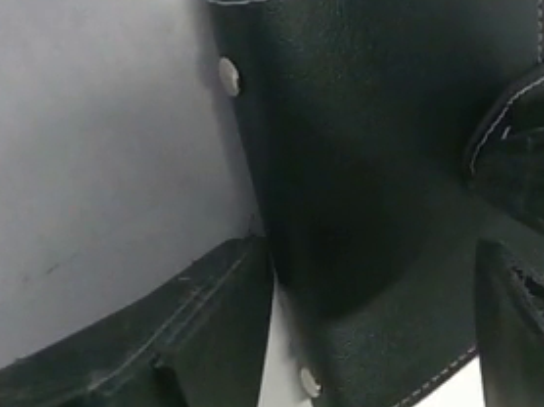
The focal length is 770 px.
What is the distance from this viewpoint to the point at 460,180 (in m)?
0.159

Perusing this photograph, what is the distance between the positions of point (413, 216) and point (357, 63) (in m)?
0.038

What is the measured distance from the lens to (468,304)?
0.179 m

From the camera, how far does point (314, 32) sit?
128mm

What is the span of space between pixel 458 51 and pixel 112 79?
0.215 ft

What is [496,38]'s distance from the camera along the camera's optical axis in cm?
15.1

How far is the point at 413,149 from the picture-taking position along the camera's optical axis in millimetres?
149

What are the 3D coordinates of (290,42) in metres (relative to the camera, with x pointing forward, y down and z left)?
(0.127, -0.027, -0.003)

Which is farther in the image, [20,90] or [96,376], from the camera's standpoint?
[20,90]

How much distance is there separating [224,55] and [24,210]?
40 millimetres

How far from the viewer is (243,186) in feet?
0.488

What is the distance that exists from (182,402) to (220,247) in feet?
0.134

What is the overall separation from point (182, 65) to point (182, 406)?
0.059 meters

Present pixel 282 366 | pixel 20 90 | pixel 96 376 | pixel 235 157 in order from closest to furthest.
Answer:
pixel 96 376 < pixel 20 90 < pixel 235 157 < pixel 282 366

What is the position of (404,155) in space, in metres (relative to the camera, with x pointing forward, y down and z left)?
(0.149, -0.009, -0.026)

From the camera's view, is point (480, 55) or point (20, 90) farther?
point (480, 55)

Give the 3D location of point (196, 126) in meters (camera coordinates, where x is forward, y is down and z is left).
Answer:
(0.138, -0.014, 0.013)

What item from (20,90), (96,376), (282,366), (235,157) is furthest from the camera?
(282,366)

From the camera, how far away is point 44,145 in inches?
4.87

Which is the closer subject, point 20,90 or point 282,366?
point 20,90

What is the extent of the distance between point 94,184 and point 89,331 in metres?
0.037

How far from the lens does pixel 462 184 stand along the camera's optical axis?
160 millimetres

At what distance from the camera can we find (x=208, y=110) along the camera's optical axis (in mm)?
138
